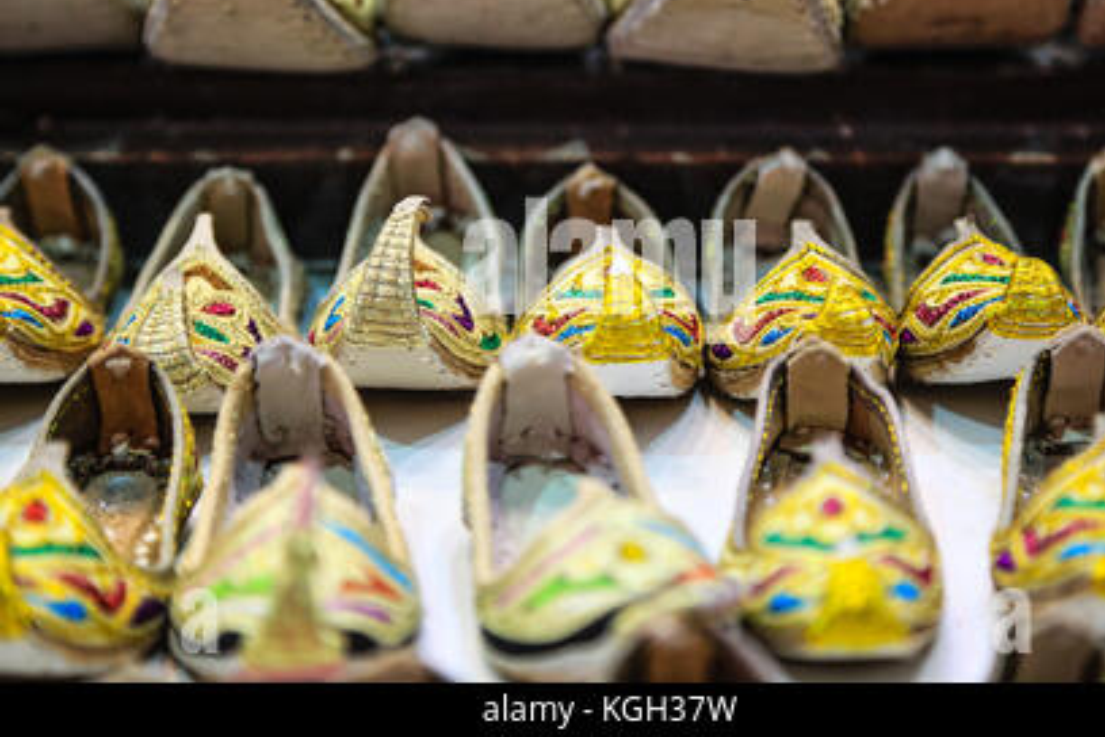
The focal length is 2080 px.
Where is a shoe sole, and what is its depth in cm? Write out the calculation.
Position in the image: (253, 25)
Opposite edges: (150, 12), (372, 39)
Size in pixels = √((372 − 150)² + (39 − 12)²) = 224 px
True size ≈ 9.9 cm
Distance = focal length × true size ÷ size in pixels = 2080 × 9.9 ÷ 224 = 91.9 cm
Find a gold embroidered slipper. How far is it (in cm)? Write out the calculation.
Position in the image: (296, 537)
Opposite edges: (285, 337), (301, 681)
Size in pixels = √((301 − 285)² + (681 − 337)²) = 344 px
True size ≈ 11.5 cm
Distance = focal length × true size ÷ size in pixels = 2080 × 11.5 ÷ 344 = 69.5 cm
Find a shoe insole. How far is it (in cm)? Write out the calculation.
Position in the image: (808, 459)
Opposite edges: (756, 480), (881, 453)
Size in pixels = √((881 − 756)² + (480 − 453)²) = 128 px
True size ≈ 5.0 cm
Distance = focal length × true size ÷ size in pixels = 2080 × 5.0 ÷ 128 = 81.2 cm
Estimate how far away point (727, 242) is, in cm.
95.7
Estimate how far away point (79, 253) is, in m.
0.962
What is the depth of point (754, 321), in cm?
84.9
